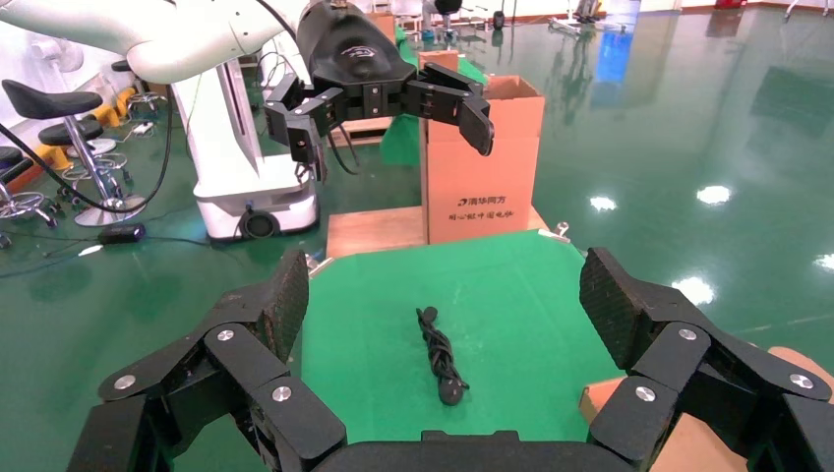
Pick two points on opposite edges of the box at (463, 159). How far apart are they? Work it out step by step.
Actual size ≈ 41.3 cm
Opposite edges: (422, 161), (537, 156)
Size in pixels = √((537 − 422)² + (161 − 156)²) = 115 px
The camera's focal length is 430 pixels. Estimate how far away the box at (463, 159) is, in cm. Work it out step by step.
Depth = focal length × actual size / size in pixels = 430 × 41.3 / 115 = 154.4 cm
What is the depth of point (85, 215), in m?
2.503
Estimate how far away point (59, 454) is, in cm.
130.3
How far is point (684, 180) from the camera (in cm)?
240.6
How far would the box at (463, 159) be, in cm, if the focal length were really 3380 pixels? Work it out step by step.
Depth = focal length × actual size / size in pixels = 3380 × 41.3 / 115 = 1213.9 cm
